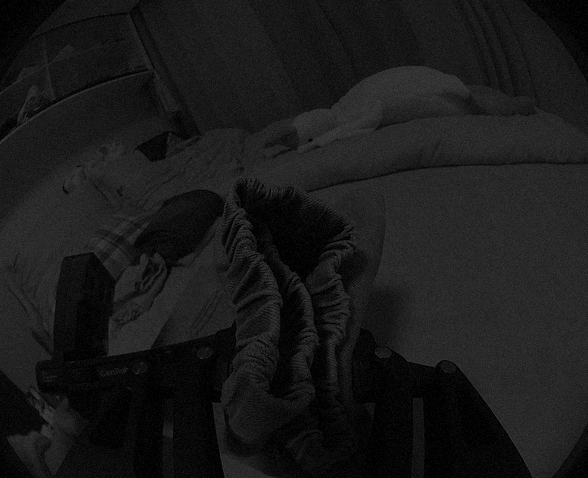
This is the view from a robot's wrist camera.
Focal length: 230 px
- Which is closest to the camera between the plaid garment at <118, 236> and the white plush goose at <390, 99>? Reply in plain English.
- The white plush goose sits closer.
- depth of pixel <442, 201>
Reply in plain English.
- Around 29.9 cm.
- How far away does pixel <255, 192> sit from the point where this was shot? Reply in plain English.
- 9.1 cm, roughly.
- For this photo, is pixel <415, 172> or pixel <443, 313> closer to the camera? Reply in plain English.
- Closer: pixel <443, 313>
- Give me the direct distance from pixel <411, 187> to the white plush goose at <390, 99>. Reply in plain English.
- Somewhere around 31.6 cm.
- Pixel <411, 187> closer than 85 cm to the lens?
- Yes
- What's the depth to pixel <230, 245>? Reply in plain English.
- Pixel <230, 245> sits about 8.7 cm away.
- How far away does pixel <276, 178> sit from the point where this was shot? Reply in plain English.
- Looks like 54.5 cm.
